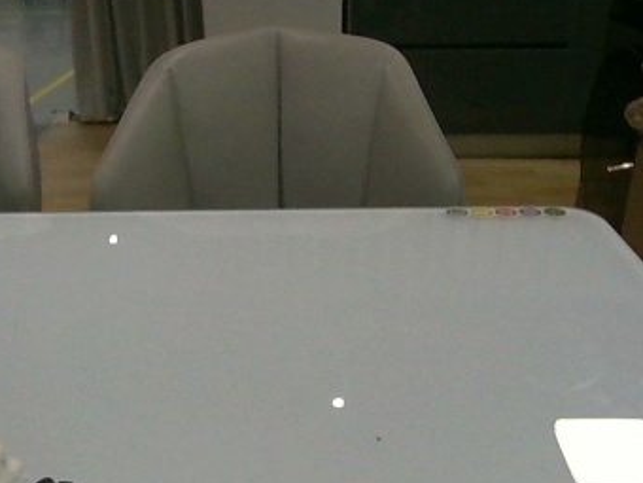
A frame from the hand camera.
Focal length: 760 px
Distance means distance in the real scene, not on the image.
Tell me the distance between the point at [608, 463] and the point at [513, 298]. Roughly is fine.
~23cm
Given the point at [608, 463] and the point at [415, 387], return the one closer to the camera.
the point at [608, 463]
farther from camera: the point at [322, 194] or the point at [513, 298]?
the point at [322, 194]
closer one? the point at [377, 89] / the point at [347, 387]
the point at [347, 387]
